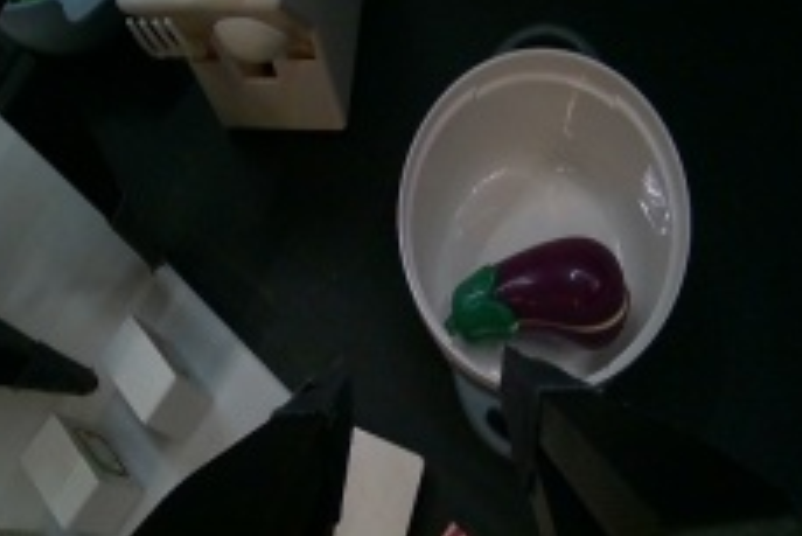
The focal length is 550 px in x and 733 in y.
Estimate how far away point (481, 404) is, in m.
0.244
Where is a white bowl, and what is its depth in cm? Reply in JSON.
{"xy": [534, 145], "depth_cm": 26.2}
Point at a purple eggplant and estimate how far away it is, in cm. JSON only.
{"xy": [576, 289], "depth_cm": 22.7}
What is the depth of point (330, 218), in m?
0.287
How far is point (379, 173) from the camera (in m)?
0.290
